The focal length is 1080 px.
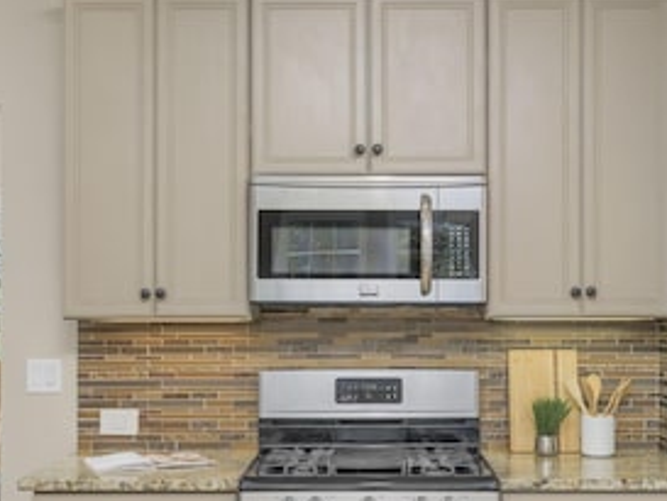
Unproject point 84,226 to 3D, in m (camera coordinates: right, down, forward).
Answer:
(-0.78, -0.07, 3.43)

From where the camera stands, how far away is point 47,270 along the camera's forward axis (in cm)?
369

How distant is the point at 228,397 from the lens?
3705 millimetres

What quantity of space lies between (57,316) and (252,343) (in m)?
0.66

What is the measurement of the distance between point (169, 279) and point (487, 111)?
112cm

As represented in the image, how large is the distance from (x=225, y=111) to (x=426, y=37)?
0.66 metres

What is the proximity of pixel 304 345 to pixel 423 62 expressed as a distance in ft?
3.39

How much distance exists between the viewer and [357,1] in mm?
3426

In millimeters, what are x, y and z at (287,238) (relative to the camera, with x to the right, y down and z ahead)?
(-142, -36, 3382)

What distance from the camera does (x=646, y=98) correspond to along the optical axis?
11.1 ft

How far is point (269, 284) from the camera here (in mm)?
3365

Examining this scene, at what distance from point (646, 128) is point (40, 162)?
78.3 inches

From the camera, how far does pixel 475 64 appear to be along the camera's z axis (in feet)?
11.2

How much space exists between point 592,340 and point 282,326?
1065mm

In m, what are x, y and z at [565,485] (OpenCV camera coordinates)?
(0.66, 0.66, 3.01)

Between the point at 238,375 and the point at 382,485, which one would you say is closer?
the point at 382,485

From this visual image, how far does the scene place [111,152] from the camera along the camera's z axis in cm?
344

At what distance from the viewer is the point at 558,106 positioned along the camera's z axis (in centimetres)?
340

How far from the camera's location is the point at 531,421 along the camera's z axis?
11.8ft
